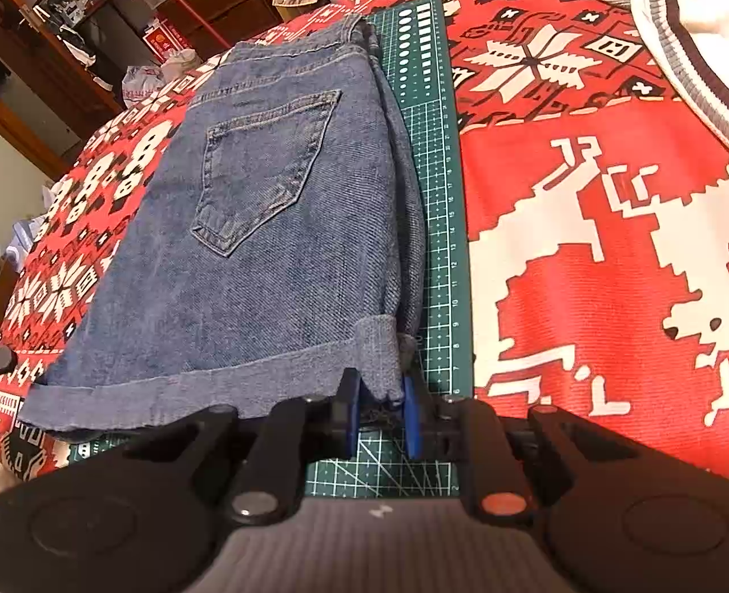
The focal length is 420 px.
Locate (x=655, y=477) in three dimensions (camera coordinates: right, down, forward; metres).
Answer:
(0.047, 0.031, 0.053)

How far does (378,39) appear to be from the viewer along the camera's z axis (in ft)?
1.039

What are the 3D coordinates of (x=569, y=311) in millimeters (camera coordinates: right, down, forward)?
(80, 6, 153)

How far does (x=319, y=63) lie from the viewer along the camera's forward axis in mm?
284

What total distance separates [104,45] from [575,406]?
259.6cm

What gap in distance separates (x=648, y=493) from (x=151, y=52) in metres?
2.442

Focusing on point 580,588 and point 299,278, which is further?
point 299,278

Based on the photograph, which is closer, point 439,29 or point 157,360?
point 157,360

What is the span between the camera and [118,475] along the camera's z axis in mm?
57

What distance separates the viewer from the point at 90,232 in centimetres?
39.3

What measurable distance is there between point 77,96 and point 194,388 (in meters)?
2.506

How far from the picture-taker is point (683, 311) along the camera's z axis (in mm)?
131

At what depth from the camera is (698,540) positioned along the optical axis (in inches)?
1.49

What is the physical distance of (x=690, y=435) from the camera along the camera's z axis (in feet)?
0.366

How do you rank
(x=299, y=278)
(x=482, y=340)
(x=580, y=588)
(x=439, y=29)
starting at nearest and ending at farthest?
(x=580, y=588) → (x=482, y=340) → (x=299, y=278) → (x=439, y=29)

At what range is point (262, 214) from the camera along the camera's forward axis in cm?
23.3

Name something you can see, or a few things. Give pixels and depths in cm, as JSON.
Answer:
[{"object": "red patterned bedspread", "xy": [625, 256], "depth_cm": 15.1}, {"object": "green gridded cutting mat", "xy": [442, 222], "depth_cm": 19.9}]

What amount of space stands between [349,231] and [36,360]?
14.68 inches
